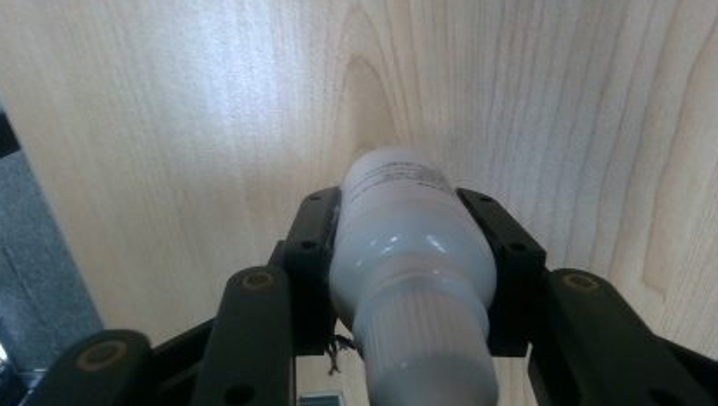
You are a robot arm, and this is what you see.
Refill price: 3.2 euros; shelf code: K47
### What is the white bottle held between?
Two black gripper fingers

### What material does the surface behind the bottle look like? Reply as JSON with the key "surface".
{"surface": "light wood"}

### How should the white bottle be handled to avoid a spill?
Keep it upright, don't squeeze hard

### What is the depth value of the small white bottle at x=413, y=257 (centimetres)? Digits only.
6.8

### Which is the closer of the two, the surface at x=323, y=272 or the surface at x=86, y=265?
surface at x=323, y=272

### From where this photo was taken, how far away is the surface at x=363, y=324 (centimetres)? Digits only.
6.4

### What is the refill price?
The refill price is 3.2 euros.

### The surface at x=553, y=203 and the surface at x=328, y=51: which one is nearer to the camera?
surface at x=328, y=51

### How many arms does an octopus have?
Eight arms

